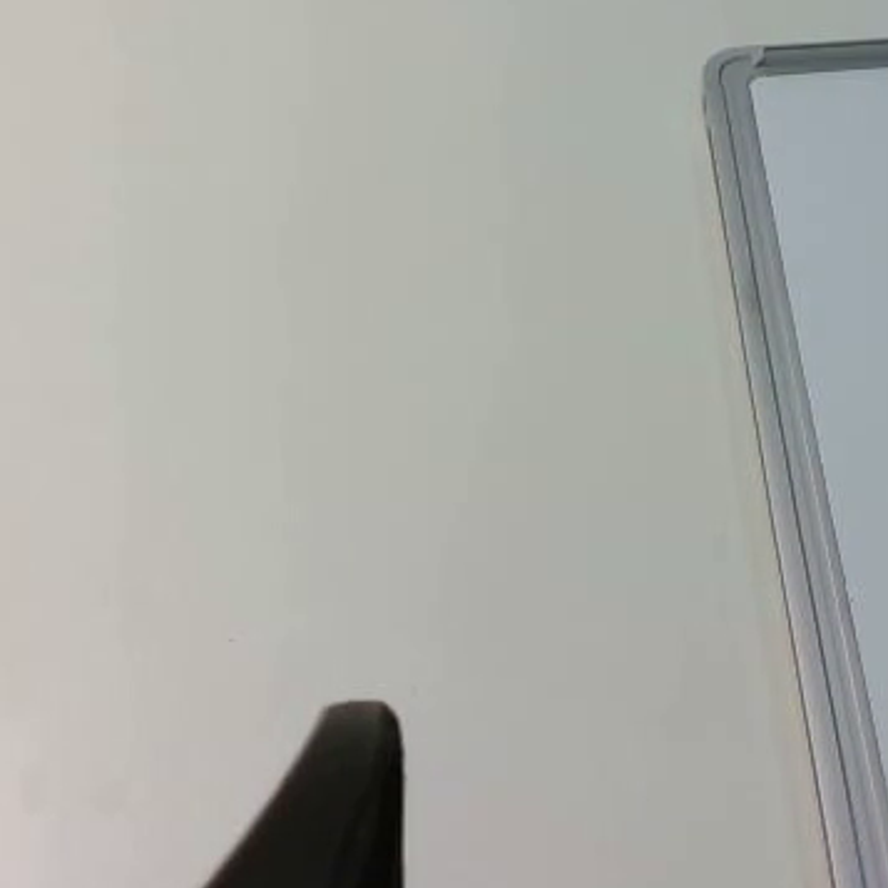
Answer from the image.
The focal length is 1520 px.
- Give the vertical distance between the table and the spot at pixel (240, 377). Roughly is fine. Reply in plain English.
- Its height is 0 centimetres.
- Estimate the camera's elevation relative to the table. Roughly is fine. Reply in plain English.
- It's 38 centimetres up.
